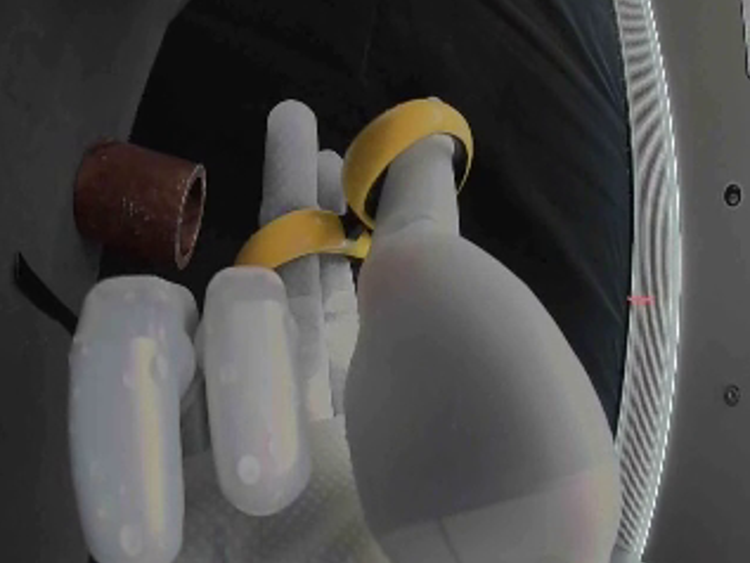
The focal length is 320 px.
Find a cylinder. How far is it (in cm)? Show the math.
Position in the image: (145, 204)
Opposite edges: (124, 252), (153, 152)
Apparent size = √((153 − 124)² + (252 − 152)²) = 104 px
Physical size ≈ 7.6 cm
Depth = focal length × physical size / apparent size = 320 × 7.6 / 104 = 23.4 cm
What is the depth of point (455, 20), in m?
0.838
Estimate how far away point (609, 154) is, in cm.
117.8
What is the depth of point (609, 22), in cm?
128.2
